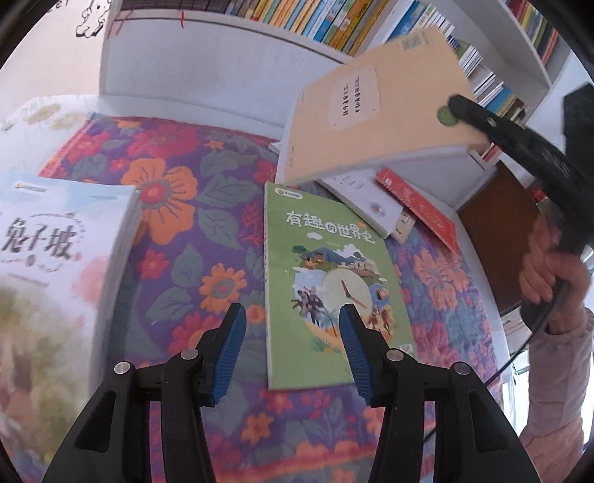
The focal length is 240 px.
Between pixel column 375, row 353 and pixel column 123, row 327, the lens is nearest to pixel column 375, row 353.
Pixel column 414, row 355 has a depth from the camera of 0.218m.
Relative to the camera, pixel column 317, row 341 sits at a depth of 0.186m.
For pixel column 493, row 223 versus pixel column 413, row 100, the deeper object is pixel column 493, row 223.
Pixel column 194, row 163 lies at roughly 0.249m from the camera.
